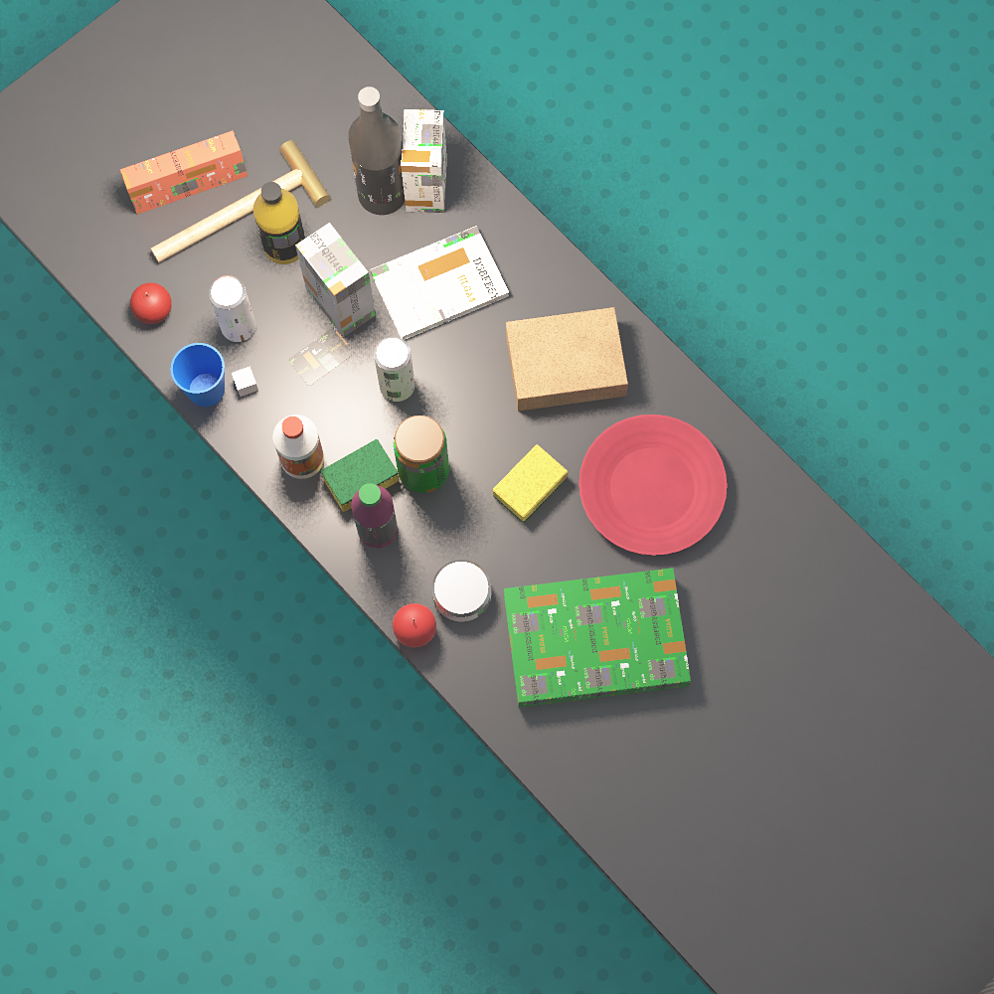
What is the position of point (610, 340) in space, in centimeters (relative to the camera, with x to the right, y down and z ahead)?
(16.8, -23.1, 297.1)

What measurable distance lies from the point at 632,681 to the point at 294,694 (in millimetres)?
845

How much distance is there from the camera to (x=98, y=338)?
3684mm

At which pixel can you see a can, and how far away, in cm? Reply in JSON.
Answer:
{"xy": [395, 369], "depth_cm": 287.5}

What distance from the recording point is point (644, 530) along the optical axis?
2.930 metres

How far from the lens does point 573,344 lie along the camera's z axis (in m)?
2.970

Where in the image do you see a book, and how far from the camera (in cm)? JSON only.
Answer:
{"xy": [596, 637], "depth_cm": 285.5}

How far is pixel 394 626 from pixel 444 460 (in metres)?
0.247

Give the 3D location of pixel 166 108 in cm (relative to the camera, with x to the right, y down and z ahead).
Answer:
(-51.7, -60.7, 315.1)

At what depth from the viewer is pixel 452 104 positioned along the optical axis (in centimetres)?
382.4

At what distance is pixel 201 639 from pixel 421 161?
1013mm

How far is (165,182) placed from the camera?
3038mm

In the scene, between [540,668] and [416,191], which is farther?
[416,191]

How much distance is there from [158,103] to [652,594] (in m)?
1.101

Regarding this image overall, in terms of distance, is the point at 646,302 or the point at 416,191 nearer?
the point at 416,191

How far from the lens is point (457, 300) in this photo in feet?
9.947

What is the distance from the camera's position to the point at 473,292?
9.959ft

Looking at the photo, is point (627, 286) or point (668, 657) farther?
point (627, 286)

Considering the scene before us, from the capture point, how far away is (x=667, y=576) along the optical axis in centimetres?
288.1
